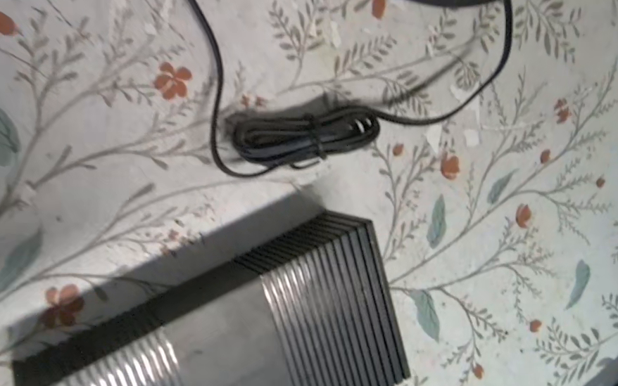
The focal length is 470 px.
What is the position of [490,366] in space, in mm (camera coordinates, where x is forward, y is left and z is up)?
(281, -88, -84)

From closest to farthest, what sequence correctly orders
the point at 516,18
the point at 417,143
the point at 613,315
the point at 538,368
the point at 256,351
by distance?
the point at 256,351 → the point at 417,143 → the point at 516,18 → the point at 538,368 → the point at 613,315

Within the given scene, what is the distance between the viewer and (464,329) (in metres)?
0.269

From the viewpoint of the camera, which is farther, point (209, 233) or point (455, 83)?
point (455, 83)

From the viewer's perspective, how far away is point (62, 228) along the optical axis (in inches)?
5.99

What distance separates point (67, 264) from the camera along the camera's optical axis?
154 mm

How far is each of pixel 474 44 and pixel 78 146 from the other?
0.195m

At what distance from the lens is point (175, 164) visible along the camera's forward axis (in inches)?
6.92

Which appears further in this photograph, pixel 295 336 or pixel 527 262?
pixel 527 262

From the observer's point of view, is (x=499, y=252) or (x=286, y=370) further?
(x=499, y=252)

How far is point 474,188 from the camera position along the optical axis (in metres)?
0.266

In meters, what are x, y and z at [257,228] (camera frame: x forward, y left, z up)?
(0.198, 0.023, -0.014)

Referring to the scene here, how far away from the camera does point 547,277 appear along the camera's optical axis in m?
0.302

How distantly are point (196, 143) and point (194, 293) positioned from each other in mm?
54

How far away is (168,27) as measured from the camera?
0.171m

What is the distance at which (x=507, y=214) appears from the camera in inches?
11.04

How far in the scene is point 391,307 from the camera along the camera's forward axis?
0.203 m

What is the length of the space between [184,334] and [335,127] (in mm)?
97

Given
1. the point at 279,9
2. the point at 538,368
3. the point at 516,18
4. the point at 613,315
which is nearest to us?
the point at 279,9

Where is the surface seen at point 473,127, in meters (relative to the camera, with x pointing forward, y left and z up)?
(0.264, -0.075, 0.030)

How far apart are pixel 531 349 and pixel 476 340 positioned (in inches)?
1.65

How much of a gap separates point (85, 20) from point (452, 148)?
18.0 cm

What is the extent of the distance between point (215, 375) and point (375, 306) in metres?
0.070
